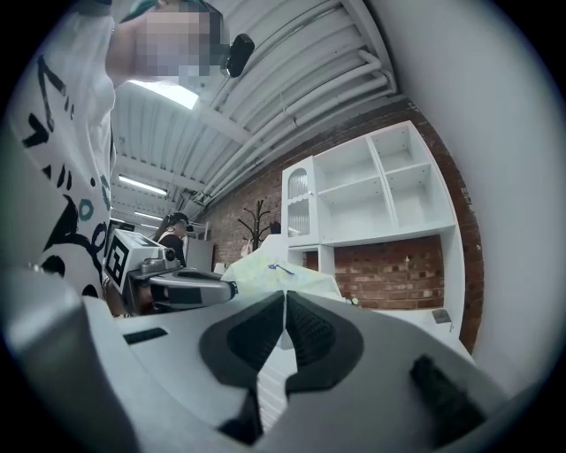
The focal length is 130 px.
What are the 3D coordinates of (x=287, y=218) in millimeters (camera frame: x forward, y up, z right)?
(966, 46, 24)

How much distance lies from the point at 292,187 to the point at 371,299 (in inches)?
39.18

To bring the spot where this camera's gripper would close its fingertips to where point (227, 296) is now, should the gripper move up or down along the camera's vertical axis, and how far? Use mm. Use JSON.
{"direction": "down", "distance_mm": 20}

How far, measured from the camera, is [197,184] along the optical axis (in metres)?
2.955

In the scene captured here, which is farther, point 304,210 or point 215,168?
point 215,168

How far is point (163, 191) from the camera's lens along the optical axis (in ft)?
8.242

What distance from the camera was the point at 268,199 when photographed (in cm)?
170.9

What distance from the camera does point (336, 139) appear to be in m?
1.202

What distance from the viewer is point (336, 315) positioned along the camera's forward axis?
0.212 feet

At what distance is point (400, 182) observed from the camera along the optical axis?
2.040 feet

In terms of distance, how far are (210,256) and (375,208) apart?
2.753m

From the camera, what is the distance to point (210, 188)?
2446mm

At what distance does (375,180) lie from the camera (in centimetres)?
65.0

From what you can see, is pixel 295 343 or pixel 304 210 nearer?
pixel 295 343

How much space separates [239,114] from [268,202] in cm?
128.4

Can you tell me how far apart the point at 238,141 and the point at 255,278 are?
6.881ft

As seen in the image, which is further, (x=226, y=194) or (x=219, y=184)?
(x=226, y=194)

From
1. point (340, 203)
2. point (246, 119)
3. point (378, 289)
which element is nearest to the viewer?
point (378, 289)

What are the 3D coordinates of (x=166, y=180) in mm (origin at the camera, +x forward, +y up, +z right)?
(2429, 1060, -2757)

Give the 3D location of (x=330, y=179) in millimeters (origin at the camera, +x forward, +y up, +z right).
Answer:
(1068, 393, 389)

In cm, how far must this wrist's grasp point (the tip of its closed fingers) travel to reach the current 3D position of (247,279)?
4.4

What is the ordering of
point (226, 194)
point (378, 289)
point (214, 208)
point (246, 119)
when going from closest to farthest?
point (378, 289), point (246, 119), point (226, 194), point (214, 208)

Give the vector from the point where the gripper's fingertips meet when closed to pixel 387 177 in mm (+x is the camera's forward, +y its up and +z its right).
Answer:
(493, 316, 572)

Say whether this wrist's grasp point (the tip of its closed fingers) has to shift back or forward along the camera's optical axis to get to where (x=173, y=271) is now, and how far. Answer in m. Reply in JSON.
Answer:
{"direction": "forward", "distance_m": 0.055}

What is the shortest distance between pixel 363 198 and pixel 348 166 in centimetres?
31.3

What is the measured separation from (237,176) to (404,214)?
7.517ft

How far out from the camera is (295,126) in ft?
4.109
